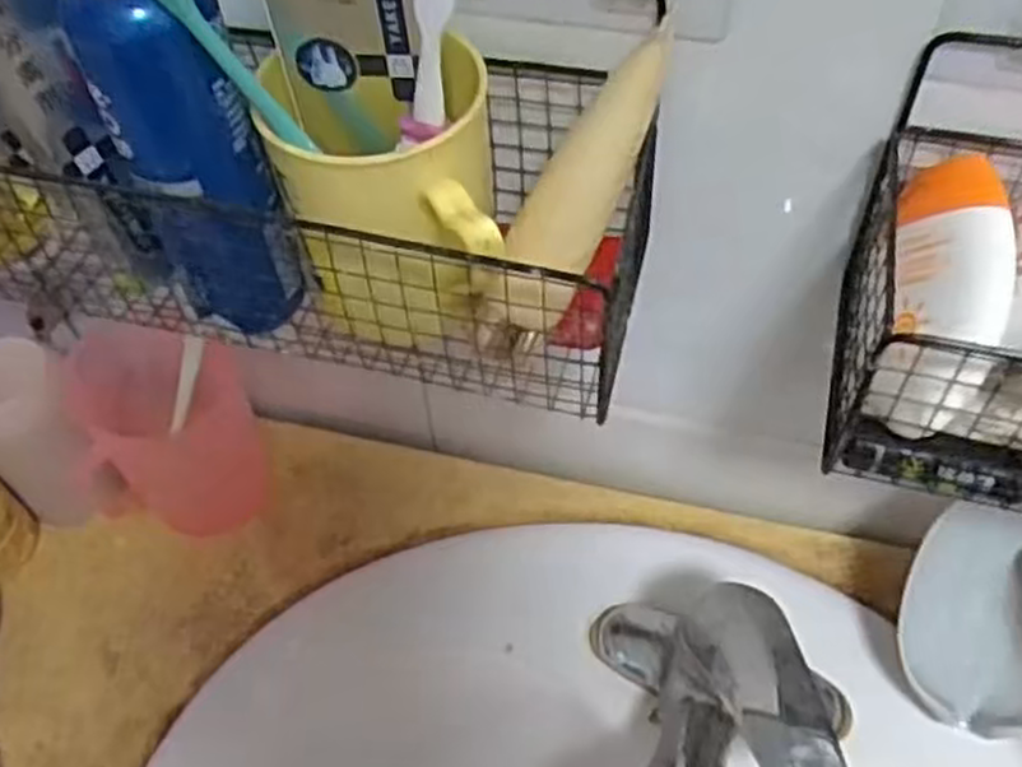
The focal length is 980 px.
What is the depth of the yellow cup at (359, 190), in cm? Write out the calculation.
Edge pixels: (450, 31), (450, 332)
Actual size ≈ 10.8 cm
Size in pixels = 332 - 31 = 301 px
Depth = focal length × actual size / size in pixels = 980 × 10.8 / 301 = 35.2 cm
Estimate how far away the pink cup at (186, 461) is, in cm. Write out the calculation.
Edge pixels: (172, 333), (174, 529)
Actual size ≈ 11.1 cm
Size in pixels = √((174 - 172)² + (529 - 333)²) = 196 px
Depth = focal length × actual size / size in pixels = 980 × 11.1 / 196 = 55.5 cm
